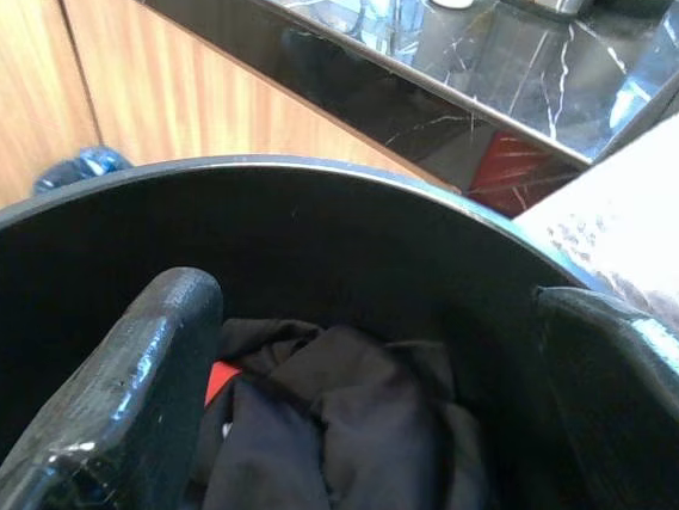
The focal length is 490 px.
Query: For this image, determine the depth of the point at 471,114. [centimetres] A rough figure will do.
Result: About 47 cm.
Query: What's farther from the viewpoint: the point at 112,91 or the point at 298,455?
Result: The farther one is the point at 112,91.
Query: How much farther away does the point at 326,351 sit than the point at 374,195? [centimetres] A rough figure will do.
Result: Approximately 6 cm.
